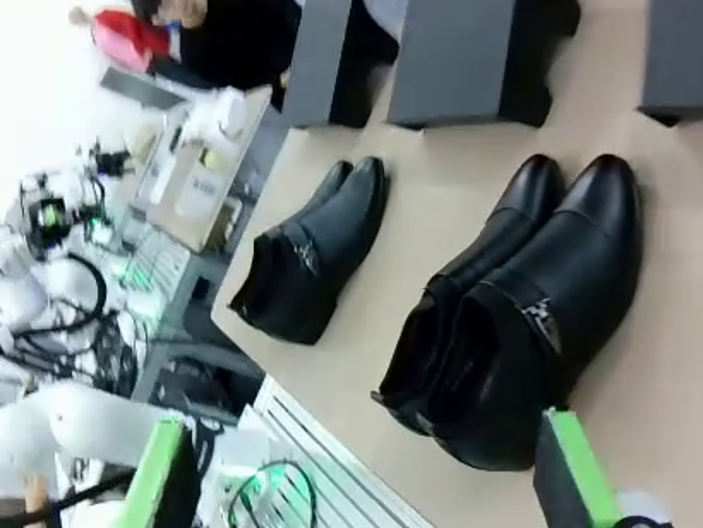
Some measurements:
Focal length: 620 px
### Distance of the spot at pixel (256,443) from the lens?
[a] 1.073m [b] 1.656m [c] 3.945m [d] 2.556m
a

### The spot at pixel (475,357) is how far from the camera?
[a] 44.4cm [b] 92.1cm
a

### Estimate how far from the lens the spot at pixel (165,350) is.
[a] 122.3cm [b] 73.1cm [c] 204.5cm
c

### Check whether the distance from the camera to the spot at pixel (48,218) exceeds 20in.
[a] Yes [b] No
a

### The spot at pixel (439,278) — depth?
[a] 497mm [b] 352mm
a

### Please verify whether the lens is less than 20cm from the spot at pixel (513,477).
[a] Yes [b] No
b

